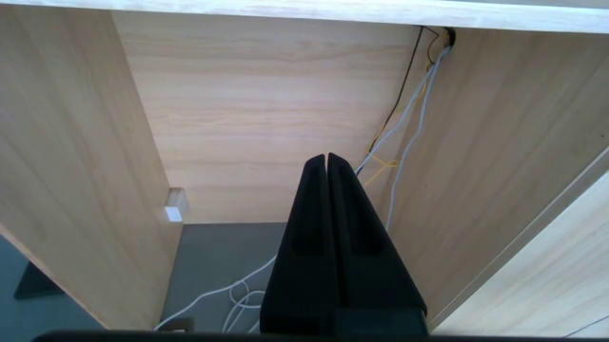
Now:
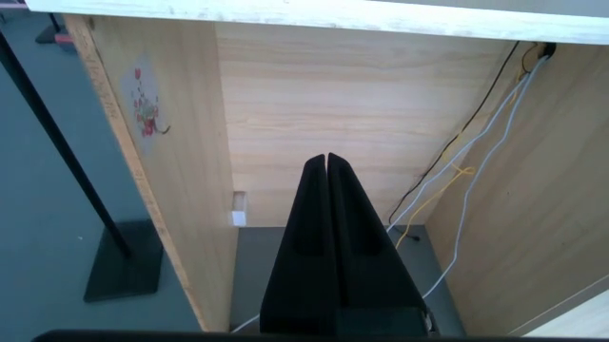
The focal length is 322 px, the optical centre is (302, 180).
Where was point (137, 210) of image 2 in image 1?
hidden
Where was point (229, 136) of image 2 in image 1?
[153, 131]
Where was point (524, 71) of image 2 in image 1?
[430, 62]
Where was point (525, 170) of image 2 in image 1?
[436, 161]
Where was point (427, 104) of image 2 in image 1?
[346, 98]
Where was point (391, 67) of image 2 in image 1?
[300, 61]
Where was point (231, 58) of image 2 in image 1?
[137, 54]
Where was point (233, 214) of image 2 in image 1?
[167, 211]
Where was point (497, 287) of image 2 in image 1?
[418, 280]
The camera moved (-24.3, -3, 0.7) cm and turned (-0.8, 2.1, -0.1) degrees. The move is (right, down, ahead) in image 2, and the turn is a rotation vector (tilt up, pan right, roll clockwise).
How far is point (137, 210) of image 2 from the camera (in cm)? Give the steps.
Match in image 1: hidden, so can't triangulate
Estimated depth ≈ 107.2 cm
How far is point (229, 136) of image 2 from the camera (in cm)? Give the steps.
Match in image 1: (153, 131)
Lens distortion: small
Without the rotation = (153, 131) rotated by (0.8, -2.1, 0.1) degrees = (138, 125)
Disparity in x = 138 − 229 = -91 px
Pixels from centre = 138 − 302 = -164 px
Depth = (focal length × move right − pixels from centre × move ahead) ÷ disparity = (322 × (-24.3) − (-164) × 0.7) ÷ (-91) = (-7824.6 − (-114.8)) ÷ (-91) = -7709.8 ÷ (-91) = 84.7 cm
